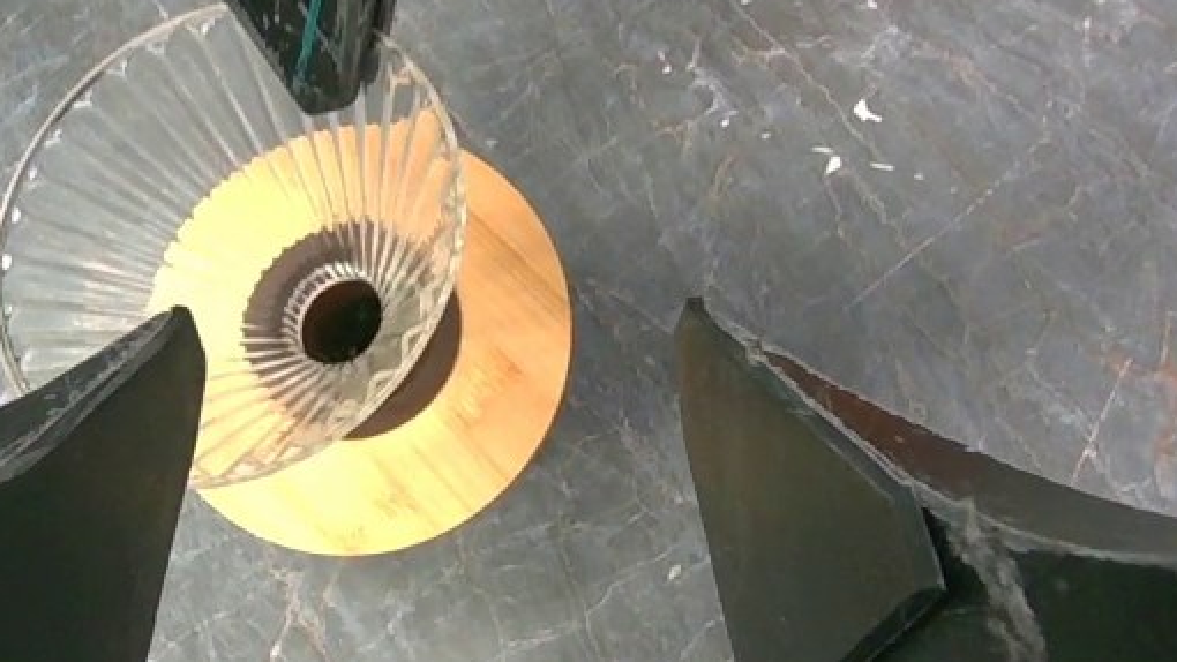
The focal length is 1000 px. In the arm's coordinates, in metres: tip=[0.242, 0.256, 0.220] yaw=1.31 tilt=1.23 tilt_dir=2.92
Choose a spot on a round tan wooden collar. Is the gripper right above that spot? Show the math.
Round tan wooden collar: pixel (428, 462)
Going straight down, the gripper lands at: (493, 433)
Offset right in the image ≈ -0.018 m
Offset up in the image ≈ -0.008 m
Image right, in the arm's axes = (cos(yaw), sin(yaw)) = (cos(1.31), sin(1.31)) = (0.258, 0.966)
Image up, in the arm's axes = (-sin(yaw), cos(yaw)) = (-0.966, 0.258)
Move = offset right × image right + offset up × image up = -0.018 × (0.258, 0.966) + (-0.008) × (-0.966, 0.258) = (0.003, -0.019) m
New position = tip + move = (0.242, 0.256) + (0.003, -0.019) = (0.245, 0.237) m
Distance to move = √(0.003² + (-0.019)²) = 0.019 m
Lined up (within 0.02 m)? 0.019 < 0.02, so yes
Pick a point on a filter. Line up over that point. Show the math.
Filter: pixel (218, 204)
Going straight down, the gripper lands at: (493, 433)
Offset right in the image ≈ -0.063 m
Offset up in the image ≈ 0.050 m
Image right, in the arm's axes = (cos(yaw), sin(yaw)) = (cos(1.31), sin(1.31)) = (0.258, 0.966)
Image up, in the arm's axes = (-sin(yaw), cos(yaw)) = (-0.966, 0.258)
Move = offset right × image right + offset up × image up = -0.063 × (0.258, 0.966) + 0.050 × (-0.966, 0.258) = (-0.065, -0.048) m
New position = tip + move = (0.242, 0.256) + (-0.065, -0.048) = (0.177, 0.208) m
Distance to move = √((-0.065)² + (-0.048)²) = 0.081 m
Already lined up (within 0.02 m)? 0.081 ≥ 0.02, so no
